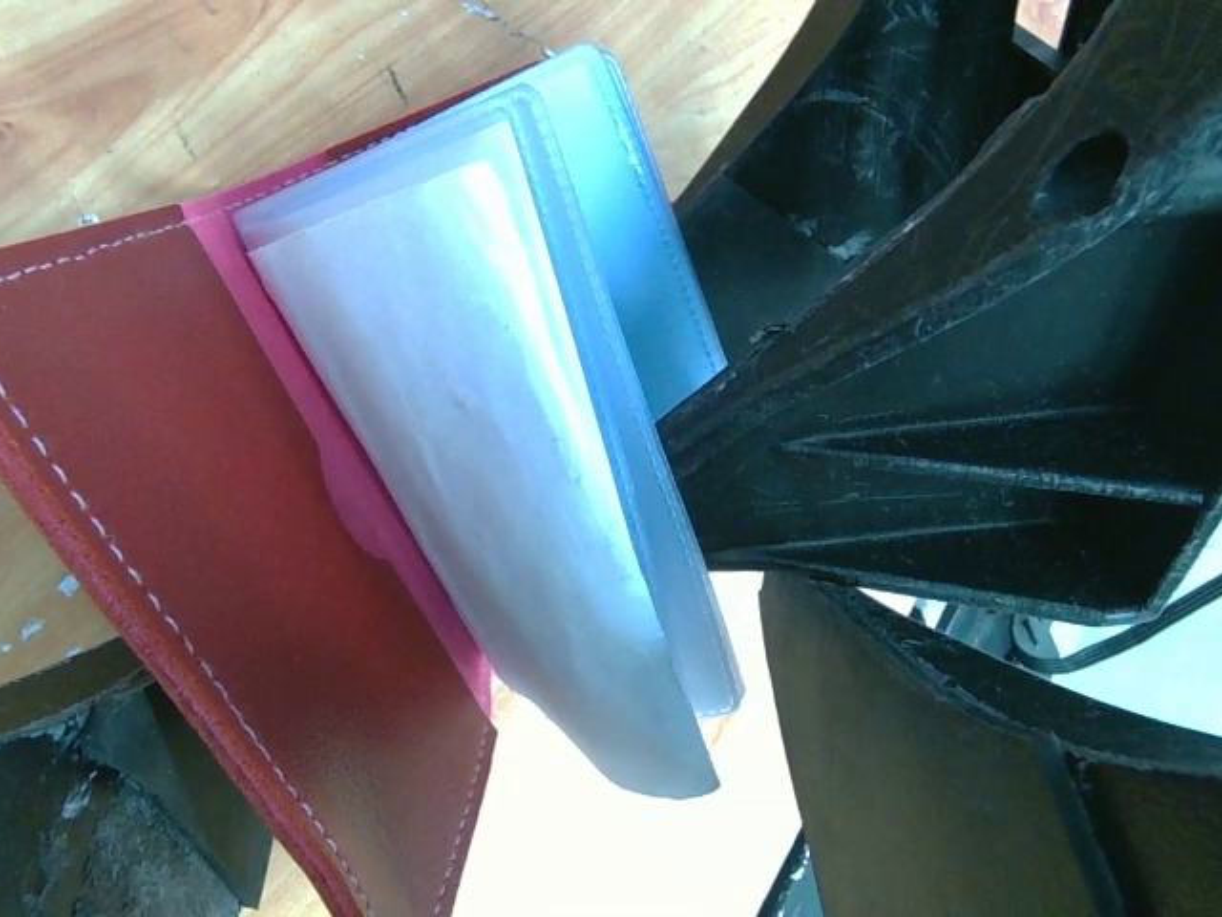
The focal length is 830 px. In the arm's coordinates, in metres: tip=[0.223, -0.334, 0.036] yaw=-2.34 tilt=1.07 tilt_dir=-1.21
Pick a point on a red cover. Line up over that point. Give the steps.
Red cover: at (77, 333)
Spot straight below the gripper: (454, 551)
Error right in the picture ~ -0.079 m
Error up in the picture ~ 0.027 m
Picture right, in the arm's axes = (cos(yaw), sin(yaw)) = (cos(-2.34), sin(-2.34)) = (-0.696, -0.718)
Picture up, in the arm's axes = (-sin(yaw), cos(yaw)) = (0.718, -0.696)
Move = error right * picture right + error up * picture up = -0.079 * (-0.696, -0.718) + 0.027 * (0.718, -0.696) = (0.074, 0.038) m
Goal = tip + move = (0.223, -0.334) + (0.074, 0.038) = (0.297, -0.296) m
Length of the move = sqrt(0.074**2 + 0.038**2) = 0.083 m
Already lined up (within 0.02 m)? 0.083 >= 0.02, so no
